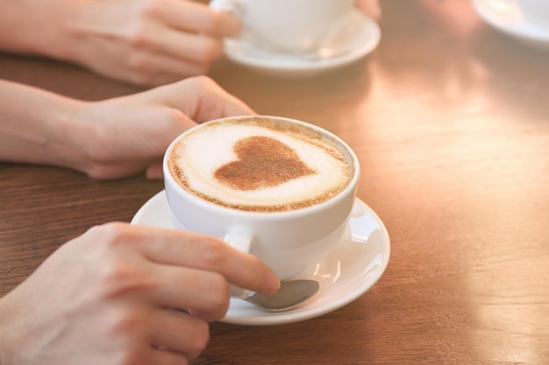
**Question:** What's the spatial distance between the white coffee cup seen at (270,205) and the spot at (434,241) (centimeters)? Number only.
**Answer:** 13.7

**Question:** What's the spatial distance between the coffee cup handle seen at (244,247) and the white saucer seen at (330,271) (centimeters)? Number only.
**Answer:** 8.2

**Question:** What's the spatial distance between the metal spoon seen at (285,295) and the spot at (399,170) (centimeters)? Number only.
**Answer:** 18.9

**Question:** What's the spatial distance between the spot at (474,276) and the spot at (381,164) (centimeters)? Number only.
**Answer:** 14.5

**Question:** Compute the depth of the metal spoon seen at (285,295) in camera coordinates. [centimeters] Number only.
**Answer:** 50.9

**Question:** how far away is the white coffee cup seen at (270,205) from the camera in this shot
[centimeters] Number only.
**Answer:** 49.8

